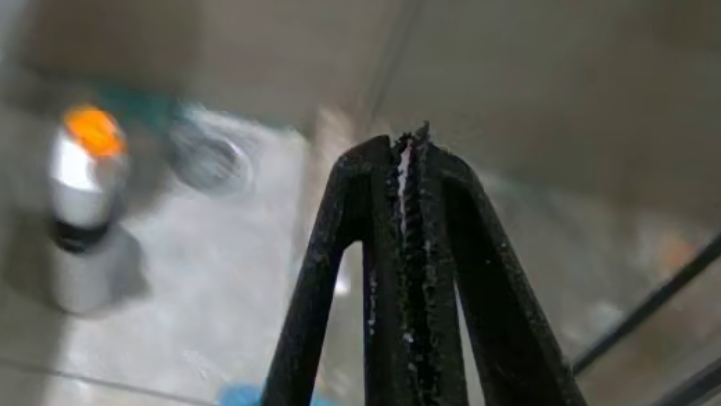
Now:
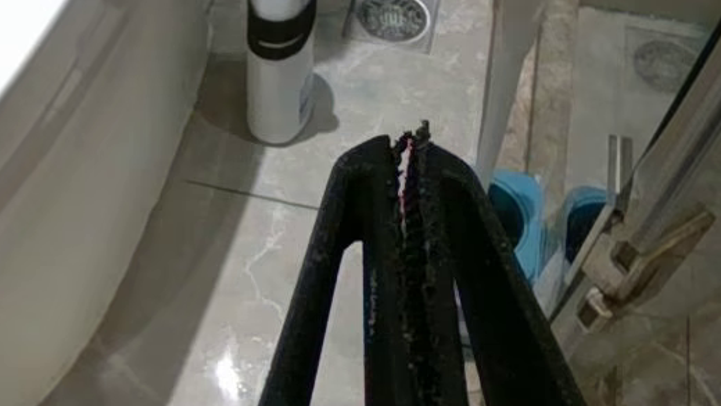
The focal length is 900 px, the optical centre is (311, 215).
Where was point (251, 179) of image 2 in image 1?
[58, 355]
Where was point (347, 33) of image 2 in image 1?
[161, 184]
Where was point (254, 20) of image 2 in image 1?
[57, 223]
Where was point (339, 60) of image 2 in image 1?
[152, 215]
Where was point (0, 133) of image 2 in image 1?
out of view
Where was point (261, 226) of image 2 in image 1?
out of view
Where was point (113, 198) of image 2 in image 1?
out of view
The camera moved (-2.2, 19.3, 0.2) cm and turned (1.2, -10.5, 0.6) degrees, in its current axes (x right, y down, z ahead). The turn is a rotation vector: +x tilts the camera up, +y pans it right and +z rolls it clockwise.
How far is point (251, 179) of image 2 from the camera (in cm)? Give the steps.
Same point in image 1: (58, 355)
Lens distortion: small
Without the rotation = (58, 355) rotated by (-1.2, 10.5, -0.6) degrees = (230, 371)
Parallax in y = 371 - 179 = 192 px
Pixels from centre = 371 - 215 = 156 px
Depth = (focal length × move down - pixels from centre × move ahead) / parallax = (900 × 19.3 - 156 × 0.2) / 192 = (17370 - 31.2) / 192 = 17338.8 / 192 = 90.3 cm
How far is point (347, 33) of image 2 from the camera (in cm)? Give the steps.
Same point in image 1: (161, 184)
Lens distortion: small
Without the rotation = (161, 184) rotated by (-1.2, 10.5, -0.6) degrees = (327, 204)
Parallax in y = 204 - 33 = 171 px
Pixels from centre = 204 - 215 = -11 px
Depth = (focal length × move down - pixels from centre × move ahead) / parallax = (900 × 19.3 - (-11) × 0.2) / 171 = (17370 - (-2.2)) / 171 = 17372.2 / 171 = 101.6 cm
